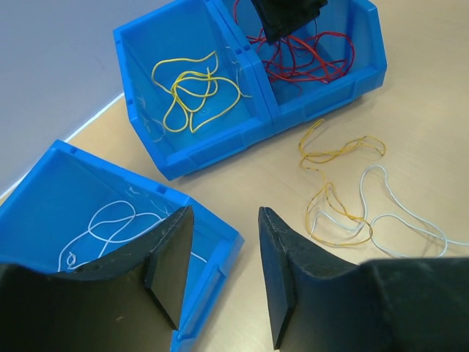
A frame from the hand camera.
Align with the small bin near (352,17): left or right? right
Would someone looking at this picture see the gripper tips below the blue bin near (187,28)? yes
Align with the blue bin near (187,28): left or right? left
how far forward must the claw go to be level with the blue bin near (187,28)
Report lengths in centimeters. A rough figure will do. 38
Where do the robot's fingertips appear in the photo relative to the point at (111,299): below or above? above
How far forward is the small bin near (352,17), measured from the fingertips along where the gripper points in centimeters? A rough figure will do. 29
